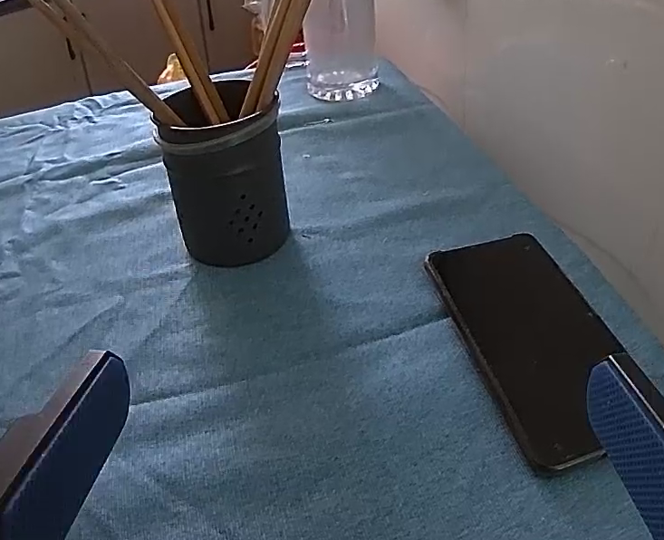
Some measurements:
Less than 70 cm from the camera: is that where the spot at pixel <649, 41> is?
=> yes
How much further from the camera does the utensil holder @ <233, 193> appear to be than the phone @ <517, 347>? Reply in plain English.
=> The depth of the utensil holder @ <233, 193> minus the depth of the phone @ <517, 347> comes out to 5.3 cm.
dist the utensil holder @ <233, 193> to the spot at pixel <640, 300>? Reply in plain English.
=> The 3D distance between the utensil holder @ <233, 193> and the spot at pixel <640, 300> comes to 37.8 cm.
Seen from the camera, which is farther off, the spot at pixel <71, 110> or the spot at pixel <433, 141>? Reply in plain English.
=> Seen from the camera, of the spot at pixel <71, 110> and the spot at pixel <433, 141> the further one is the spot at pixel <71, 110>.
